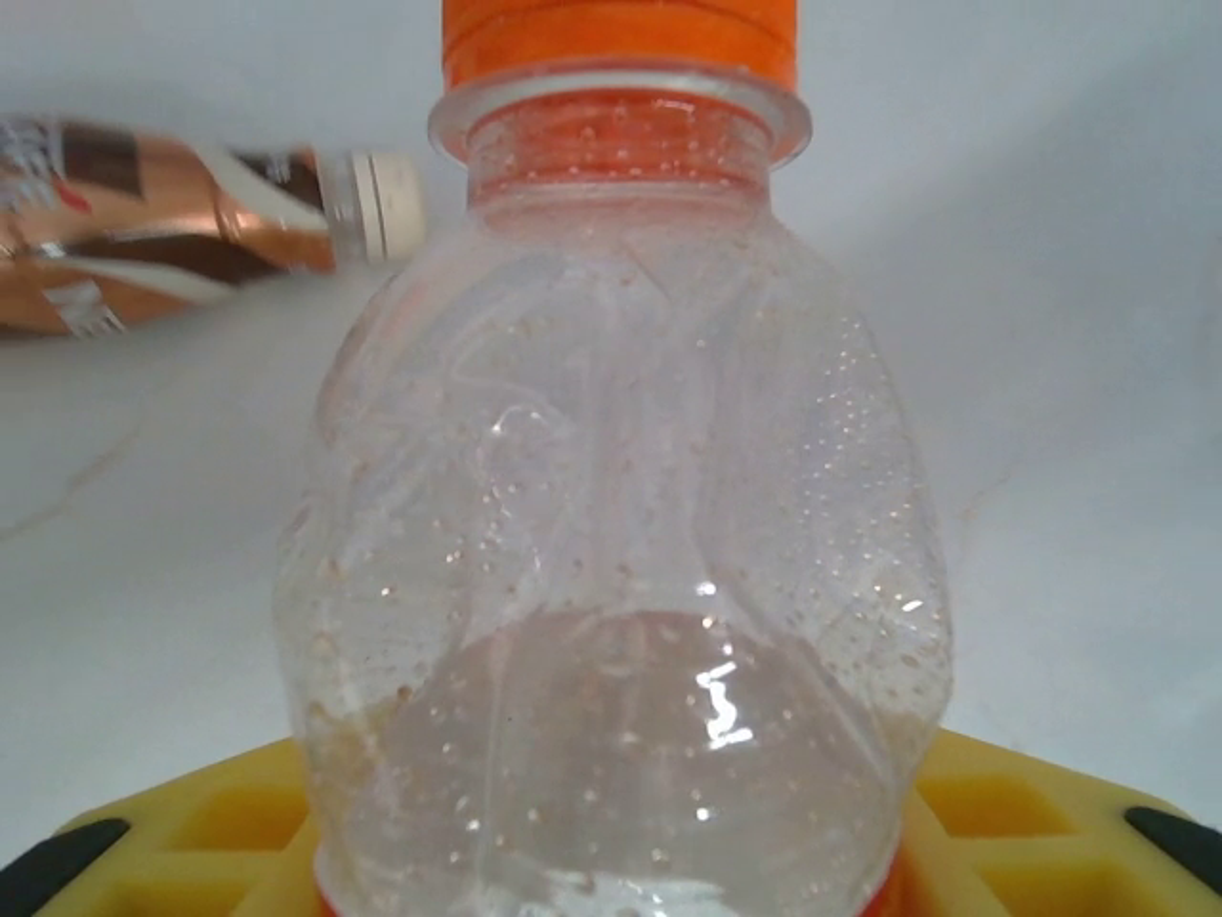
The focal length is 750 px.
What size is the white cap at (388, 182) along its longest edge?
1.2 inches
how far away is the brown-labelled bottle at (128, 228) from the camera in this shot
7.8 inches
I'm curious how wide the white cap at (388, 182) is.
0.7 inches
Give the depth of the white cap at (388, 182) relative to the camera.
8.9 inches
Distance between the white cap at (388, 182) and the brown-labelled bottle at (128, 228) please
2.8 inches
